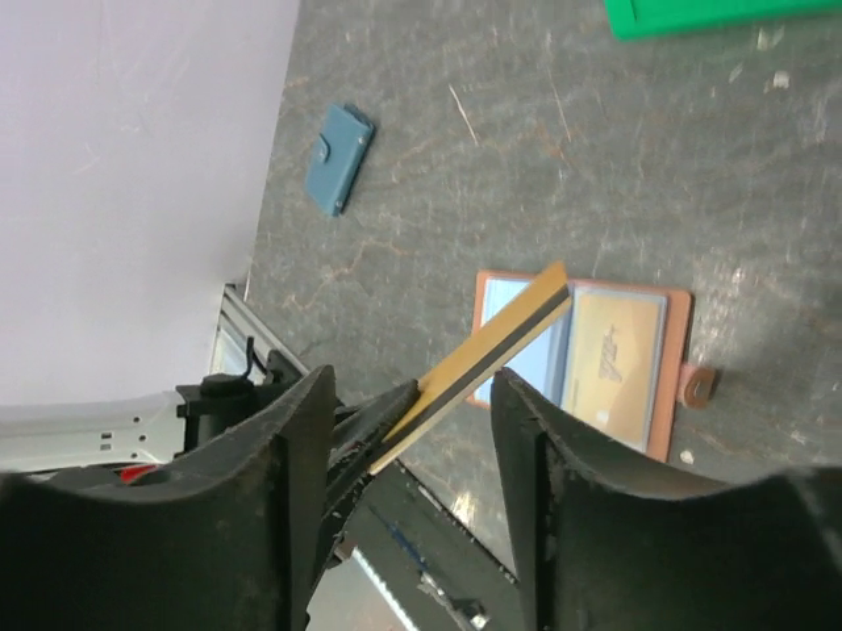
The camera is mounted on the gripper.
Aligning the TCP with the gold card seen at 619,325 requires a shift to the right.
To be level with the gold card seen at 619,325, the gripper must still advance 0.11 m.
